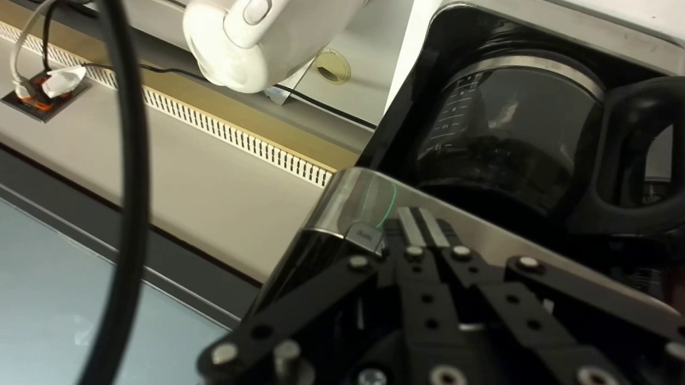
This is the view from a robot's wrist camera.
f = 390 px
- distance between point (244, 191) and the small grey labelled button near (365, 237): 53cm.
- viewer distance to the small grey labelled button near (365, 237): 19cm.
- point (406, 210) distance to camera: 16cm.
